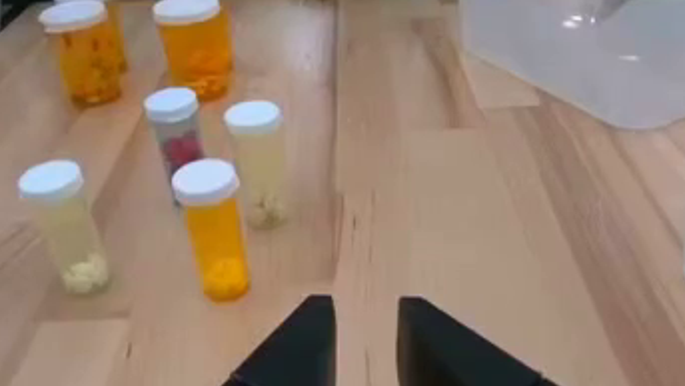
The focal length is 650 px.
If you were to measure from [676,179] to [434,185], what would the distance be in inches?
5.05

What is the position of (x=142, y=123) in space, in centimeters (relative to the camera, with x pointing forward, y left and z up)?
(44.5, 13.9, 4.8)

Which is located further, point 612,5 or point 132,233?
point 612,5

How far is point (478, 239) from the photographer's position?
32.2 centimetres

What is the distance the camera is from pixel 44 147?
425 millimetres

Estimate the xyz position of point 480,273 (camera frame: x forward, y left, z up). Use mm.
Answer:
(302, -63, -37)

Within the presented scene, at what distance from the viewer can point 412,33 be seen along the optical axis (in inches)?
21.69

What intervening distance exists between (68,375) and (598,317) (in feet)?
0.729

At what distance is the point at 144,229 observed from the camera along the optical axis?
0.342 metres

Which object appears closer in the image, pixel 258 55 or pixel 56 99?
pixel 56 99

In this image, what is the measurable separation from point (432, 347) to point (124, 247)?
0.275 meters

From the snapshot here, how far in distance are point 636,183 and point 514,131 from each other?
0.265 feet

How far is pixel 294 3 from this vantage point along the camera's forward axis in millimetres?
635

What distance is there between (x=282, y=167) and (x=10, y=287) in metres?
0.146

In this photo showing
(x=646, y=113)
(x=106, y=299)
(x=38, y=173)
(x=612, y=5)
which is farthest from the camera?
(x=612, y=5)

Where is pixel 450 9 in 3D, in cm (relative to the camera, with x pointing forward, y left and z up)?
(59.6, -9.7, 16.6)

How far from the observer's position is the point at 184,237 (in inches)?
13.22

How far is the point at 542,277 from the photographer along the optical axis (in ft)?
0.975

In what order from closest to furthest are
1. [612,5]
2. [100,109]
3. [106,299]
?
[106,299], [100,109], [612,5]

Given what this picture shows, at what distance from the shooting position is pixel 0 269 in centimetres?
32.1

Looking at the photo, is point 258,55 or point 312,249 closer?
point 312,249

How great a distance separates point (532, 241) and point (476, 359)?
0.819ft

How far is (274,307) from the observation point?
29.0 centimetres
